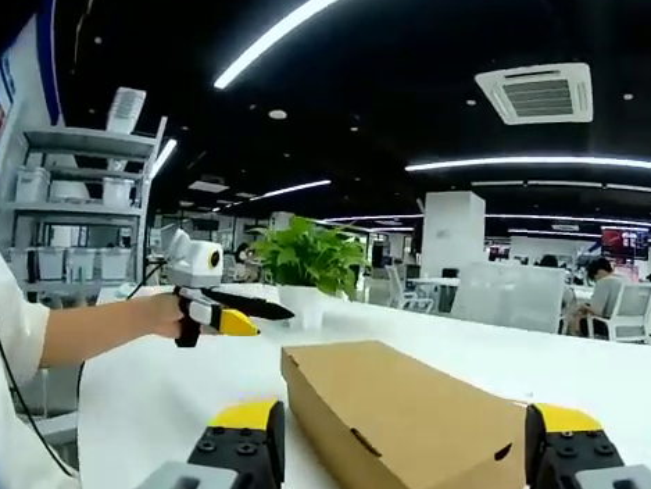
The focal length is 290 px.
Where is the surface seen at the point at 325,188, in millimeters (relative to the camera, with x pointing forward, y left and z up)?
(5434, 22, 1051)

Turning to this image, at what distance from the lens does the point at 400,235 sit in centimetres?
519.2

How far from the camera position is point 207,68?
7.935 ft

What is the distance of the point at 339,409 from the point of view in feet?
0.72

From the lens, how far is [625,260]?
6.122ft

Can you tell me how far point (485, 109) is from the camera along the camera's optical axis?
2501mm

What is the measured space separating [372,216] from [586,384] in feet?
16.48

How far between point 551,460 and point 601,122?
3.58 m

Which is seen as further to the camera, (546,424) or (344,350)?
(344,350)

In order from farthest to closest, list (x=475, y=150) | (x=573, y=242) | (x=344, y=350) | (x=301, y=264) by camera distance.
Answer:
(x=573, y=242), (x=475, y=150), (x=301, y=264), (x=344, y=350)

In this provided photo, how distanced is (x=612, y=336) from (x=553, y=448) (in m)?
2.64

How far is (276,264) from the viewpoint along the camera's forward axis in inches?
31.51

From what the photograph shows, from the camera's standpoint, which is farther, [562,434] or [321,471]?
[321,471]

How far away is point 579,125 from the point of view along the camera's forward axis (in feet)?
6.83

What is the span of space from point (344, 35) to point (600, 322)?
3.27m

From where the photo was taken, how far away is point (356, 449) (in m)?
0.18

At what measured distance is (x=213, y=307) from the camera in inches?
13.05

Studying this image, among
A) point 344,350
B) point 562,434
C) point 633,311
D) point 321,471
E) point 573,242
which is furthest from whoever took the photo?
point 573,242

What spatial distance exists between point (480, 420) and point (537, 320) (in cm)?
93.9

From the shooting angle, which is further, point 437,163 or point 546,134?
point 437,163

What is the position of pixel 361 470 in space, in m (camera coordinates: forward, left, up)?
(0.170, -0.017, -0.167)

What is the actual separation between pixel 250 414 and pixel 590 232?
241.09 inches

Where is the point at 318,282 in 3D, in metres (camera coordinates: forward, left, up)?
(0.830, 0.020, -0.108)
